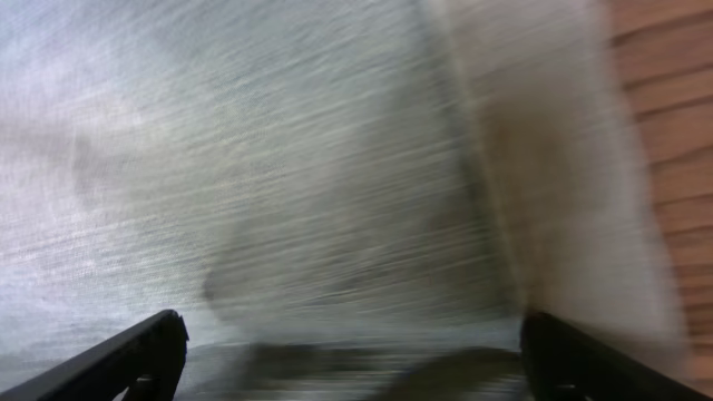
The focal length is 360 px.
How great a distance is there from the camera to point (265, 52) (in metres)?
0.10

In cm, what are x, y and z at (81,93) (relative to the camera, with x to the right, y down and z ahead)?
(-9.2, -3.6, 12.2)

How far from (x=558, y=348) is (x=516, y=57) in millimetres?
69

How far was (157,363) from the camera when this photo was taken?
83 mm

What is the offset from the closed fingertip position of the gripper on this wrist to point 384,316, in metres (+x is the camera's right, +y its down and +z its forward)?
(0.010, 0.002, 0.018)

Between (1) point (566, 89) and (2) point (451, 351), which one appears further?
(2) point (451, 351)

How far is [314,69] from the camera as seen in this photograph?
102 mm

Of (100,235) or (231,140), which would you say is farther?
(100,235)

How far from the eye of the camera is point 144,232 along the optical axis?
0.13 meters

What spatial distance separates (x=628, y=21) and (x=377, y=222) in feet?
0.26

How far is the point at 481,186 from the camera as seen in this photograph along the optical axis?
98 millimetres

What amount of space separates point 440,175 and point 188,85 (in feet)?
0.27

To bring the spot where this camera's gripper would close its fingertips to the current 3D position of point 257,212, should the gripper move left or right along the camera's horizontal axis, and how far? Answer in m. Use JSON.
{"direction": "left", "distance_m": 0.030}

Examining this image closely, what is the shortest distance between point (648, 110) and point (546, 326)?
0.187 ft

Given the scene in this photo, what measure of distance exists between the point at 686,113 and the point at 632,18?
2.6 cm

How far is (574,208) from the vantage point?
0.307 feet

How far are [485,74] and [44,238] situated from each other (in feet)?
0.55

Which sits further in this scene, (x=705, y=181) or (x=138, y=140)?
(x=138, y=140)

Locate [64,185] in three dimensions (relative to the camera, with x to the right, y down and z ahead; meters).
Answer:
(-0.106, -0.005, 0.132)

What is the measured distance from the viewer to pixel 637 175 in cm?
8.9

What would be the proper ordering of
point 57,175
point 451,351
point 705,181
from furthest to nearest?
point 57,175 > point 451,351 > point 705,181

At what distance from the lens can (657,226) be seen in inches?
3.54

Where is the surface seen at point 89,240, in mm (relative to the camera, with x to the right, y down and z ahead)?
(-99, 15, 134)

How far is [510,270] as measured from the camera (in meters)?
0.10

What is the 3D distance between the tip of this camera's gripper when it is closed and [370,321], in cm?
2.0

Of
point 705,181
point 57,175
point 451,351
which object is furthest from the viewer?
point 57,175

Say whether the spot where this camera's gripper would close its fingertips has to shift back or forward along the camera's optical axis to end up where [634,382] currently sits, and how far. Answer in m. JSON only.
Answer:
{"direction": "back", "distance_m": 0.036}
